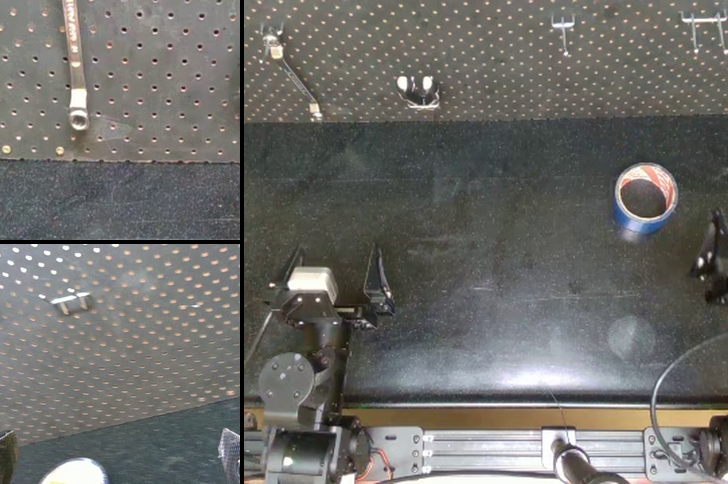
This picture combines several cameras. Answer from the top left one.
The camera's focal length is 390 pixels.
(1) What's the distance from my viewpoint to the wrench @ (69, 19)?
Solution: roughly 316 mm
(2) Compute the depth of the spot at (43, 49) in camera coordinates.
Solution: roughly 342 mm
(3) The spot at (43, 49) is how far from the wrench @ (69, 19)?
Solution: roughly 41 mm
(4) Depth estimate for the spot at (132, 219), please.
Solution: roughly 315 mm
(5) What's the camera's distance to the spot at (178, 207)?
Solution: roughly 323 mm
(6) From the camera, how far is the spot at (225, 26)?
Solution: roughly 316 mm
